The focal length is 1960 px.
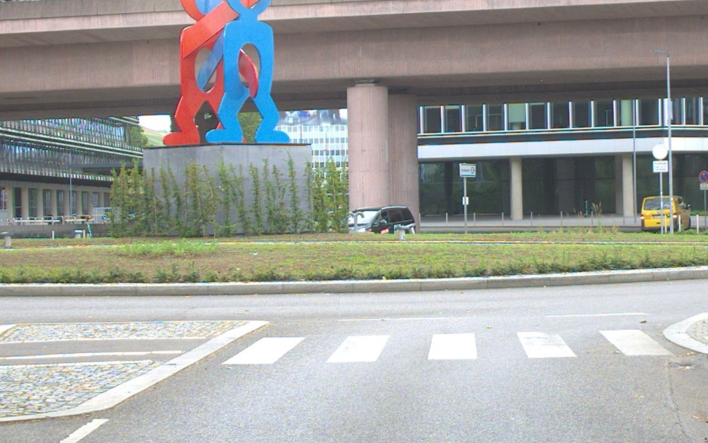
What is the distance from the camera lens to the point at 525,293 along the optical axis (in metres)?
33.4

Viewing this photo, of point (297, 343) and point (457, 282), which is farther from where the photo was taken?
point (457, 282)

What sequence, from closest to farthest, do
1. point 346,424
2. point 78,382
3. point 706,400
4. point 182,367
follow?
point 346,424 < point 706,400 < point 78,382 < point 182,367

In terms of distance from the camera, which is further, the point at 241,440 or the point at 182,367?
the point at 182,367

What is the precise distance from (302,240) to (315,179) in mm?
5432

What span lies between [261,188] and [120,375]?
3209 cm

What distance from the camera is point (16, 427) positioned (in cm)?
1383

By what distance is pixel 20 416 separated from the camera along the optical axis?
46.9 feet

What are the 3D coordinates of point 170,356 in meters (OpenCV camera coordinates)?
(-1.88, 1.37, 20.04)

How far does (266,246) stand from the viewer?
4143cm

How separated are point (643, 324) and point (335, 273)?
34.9 feet

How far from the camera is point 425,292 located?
1339 inches

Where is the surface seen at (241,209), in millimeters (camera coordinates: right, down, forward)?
(-2855, -289, 49738)

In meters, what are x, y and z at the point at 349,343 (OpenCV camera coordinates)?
(-0.05, 1.38, 22.29)

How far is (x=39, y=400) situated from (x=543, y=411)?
3.88 meters

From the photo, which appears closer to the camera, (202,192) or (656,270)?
(656,270)

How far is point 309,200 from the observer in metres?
50.6

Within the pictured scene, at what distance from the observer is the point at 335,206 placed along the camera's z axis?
5206 cm

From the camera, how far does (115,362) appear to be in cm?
1929

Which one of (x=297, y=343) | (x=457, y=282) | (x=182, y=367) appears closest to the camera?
(x=182, y=367)

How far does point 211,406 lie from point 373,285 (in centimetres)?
1906

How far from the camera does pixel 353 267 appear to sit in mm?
37279

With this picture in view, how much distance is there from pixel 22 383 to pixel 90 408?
2.56 meters
